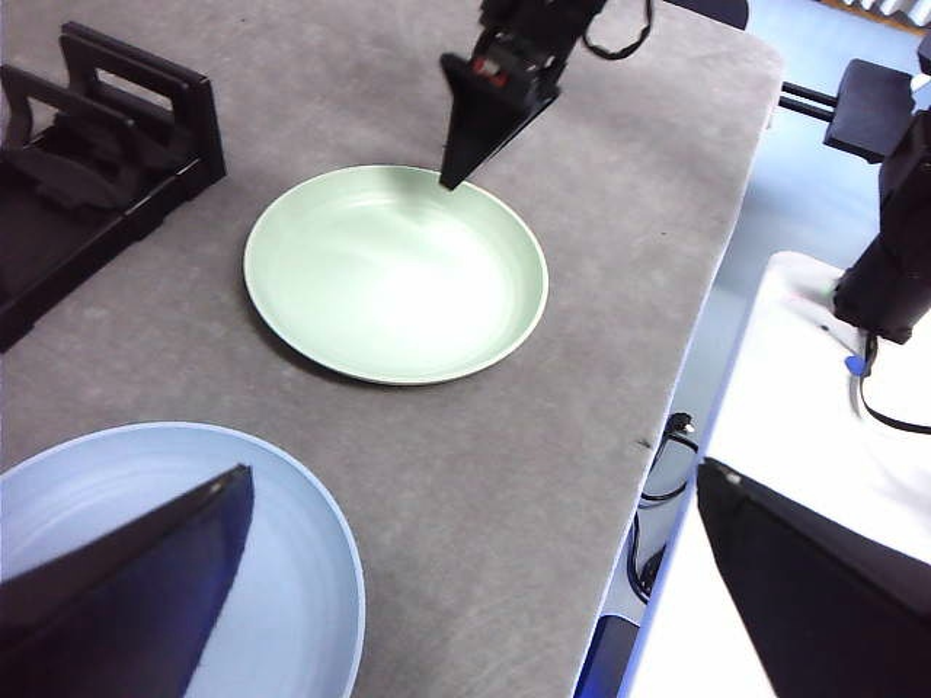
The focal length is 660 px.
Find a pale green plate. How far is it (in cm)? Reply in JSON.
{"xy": [393, 277], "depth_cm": 46.0}
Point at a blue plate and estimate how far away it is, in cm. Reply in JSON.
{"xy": [298, 582], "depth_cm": 32.2}
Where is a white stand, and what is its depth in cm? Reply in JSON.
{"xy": [815, 436], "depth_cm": 43.4}
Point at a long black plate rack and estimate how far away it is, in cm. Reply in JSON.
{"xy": [88, 138], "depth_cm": 46.3}
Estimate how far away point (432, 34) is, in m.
0.68
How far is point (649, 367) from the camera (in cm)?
44.8
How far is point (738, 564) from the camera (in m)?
0.12
